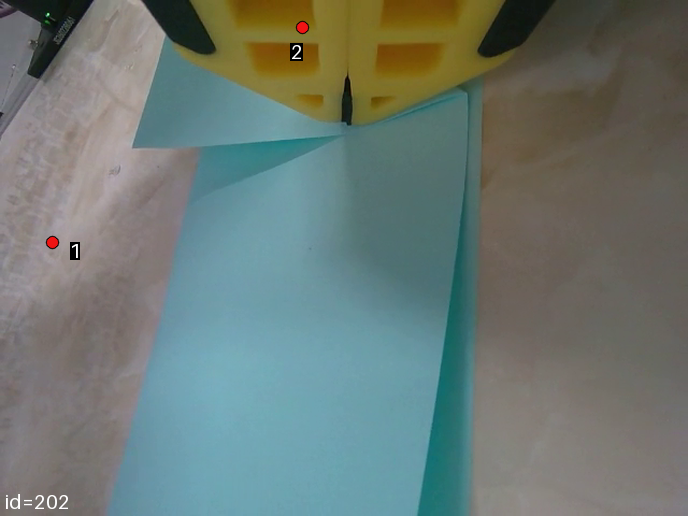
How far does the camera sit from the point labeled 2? 5.9 centimeters
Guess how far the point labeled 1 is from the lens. 23.6 centimeters
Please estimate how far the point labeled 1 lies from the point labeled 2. 24.1 centimeters
